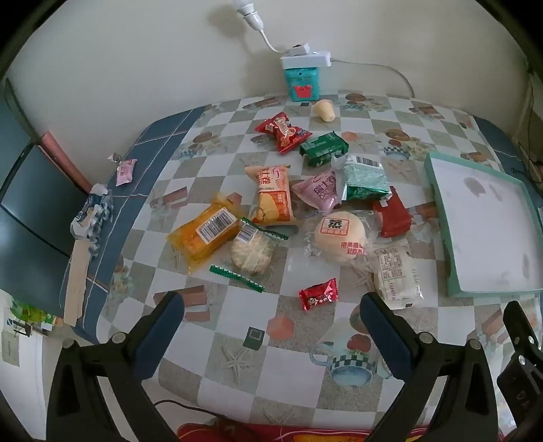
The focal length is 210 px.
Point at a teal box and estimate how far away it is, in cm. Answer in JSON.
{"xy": [302, 80], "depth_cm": 38.1}
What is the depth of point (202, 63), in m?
0.423
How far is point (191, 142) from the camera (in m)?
0.446
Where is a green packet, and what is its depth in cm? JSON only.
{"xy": [319, 151], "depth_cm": 30.1}
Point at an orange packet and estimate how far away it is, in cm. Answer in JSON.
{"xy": [274, 209], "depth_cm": 25.6}
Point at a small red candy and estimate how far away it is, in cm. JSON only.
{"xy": [325, 292], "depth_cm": 20.7}
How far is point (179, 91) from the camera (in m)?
0.515
